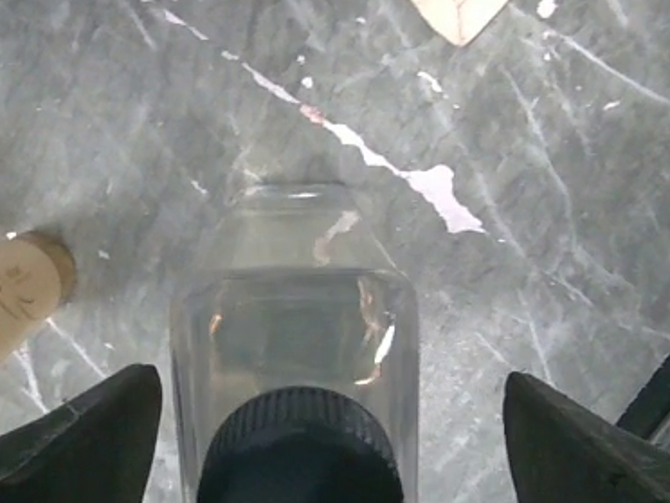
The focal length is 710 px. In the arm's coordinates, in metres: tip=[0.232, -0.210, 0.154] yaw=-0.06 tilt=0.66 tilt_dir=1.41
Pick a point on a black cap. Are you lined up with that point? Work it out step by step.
Black cap: at (299, 487)
Spot straight below the gripper: (342, 383)
Gap right in the image ≈ -0.009 m
Gap up in the image ≈ -0.001 m
Image right, in the arm's axes = (cos(yaw), sin(yaw)) = (cos(-0.06), sin(-0.06)) = (0.998, -0.060)
Image up, in the arm's axes = (-sin(yaw), cos(yaw)) = (0.060, 0.998)
Move = gap right × image right + gap up × image up = -0.009 × (0.998, -0.060) + (-0.001) × (0.060, 0.998) = (-0.009, 0.000) m
Target = tip + move = (0.232, -0.210) + (-0.009, 0.000) = (0.223, -0.210) m
Distance to move = √((-0.009)² + 0.000²) = 0.009 m
Lined up (within 0.02 m)? 0.009 < 0.02, so yes
